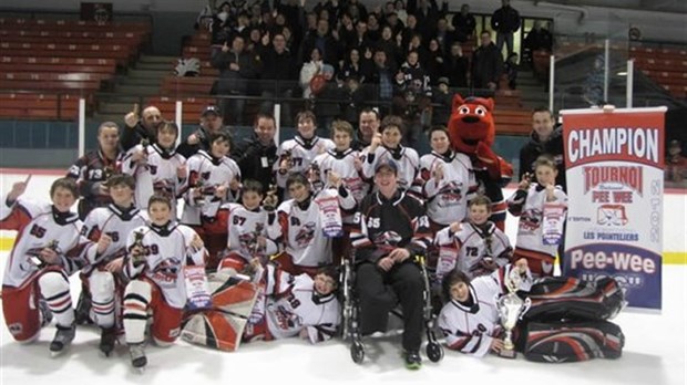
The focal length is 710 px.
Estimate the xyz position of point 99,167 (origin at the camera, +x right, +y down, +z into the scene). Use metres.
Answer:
(-1.35, -0.14, 3.94)

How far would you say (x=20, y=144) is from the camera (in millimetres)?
5570

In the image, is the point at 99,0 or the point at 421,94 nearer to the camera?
the point at 421,94

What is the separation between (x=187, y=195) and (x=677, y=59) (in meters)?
10.1

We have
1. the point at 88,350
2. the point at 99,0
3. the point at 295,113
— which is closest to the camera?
the point at 88,350

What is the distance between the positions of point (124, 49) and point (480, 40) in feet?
17.1

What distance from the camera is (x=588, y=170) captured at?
3693 millimetres

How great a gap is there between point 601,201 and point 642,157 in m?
0.30

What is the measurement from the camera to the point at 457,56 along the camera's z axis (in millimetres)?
8445

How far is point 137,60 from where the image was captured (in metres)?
10.7

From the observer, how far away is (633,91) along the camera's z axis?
5832 mm

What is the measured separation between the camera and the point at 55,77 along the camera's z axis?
856 centimetres

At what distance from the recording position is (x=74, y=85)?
20.2 feet

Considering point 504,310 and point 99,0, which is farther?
point 99,0

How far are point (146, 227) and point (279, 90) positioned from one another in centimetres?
262

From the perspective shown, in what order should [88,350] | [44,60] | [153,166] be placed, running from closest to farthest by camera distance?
[88,350] < [153,166] < [44,60]

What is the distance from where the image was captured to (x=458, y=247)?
3686 mm

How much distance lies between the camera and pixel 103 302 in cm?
323

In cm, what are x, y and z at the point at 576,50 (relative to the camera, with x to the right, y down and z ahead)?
(211, -129, 645)

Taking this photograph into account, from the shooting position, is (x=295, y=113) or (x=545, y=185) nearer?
(x=545, y=185)

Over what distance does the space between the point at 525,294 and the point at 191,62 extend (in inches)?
221

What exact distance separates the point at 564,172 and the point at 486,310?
1115 millimetres

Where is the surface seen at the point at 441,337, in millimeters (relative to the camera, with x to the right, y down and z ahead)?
(497, 738, 3621)
